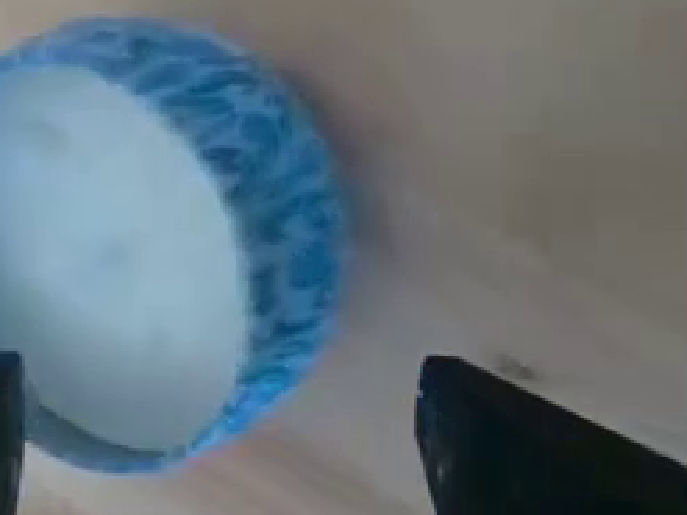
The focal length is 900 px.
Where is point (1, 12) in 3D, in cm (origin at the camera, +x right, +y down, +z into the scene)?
(-6.0, -4.3, 15.0)

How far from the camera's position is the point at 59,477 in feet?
0.588

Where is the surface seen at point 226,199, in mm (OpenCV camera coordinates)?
(-14, -7, 106)

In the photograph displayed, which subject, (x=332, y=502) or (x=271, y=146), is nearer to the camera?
(x=271, y=146)

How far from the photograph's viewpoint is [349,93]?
0.435 feet

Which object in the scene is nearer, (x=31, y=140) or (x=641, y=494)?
(x=641, y=494)

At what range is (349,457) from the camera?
151 mm

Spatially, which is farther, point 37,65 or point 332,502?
point 332,502

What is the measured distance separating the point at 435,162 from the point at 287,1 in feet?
0.103

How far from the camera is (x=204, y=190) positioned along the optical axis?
4.20 inches

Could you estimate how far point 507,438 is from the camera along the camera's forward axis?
8.9 cm

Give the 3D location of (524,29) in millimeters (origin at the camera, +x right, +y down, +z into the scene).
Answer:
(22, -29, 122)

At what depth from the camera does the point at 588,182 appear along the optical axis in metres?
0.125

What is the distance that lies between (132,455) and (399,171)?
0.182 feet

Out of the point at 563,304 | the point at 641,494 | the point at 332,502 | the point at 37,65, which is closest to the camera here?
the point at 641,494

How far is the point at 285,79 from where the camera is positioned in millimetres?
135

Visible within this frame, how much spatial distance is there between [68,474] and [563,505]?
0.124 m

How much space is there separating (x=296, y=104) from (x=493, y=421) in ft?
0.190

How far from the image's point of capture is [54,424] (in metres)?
0.128

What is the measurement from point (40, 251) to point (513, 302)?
0.217 ft

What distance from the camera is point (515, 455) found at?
88 millimetres

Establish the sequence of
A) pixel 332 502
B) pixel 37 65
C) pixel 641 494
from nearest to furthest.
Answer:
pixel 641 494
pixel 37 65
pixel 332 502

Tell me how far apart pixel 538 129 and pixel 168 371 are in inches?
2.27
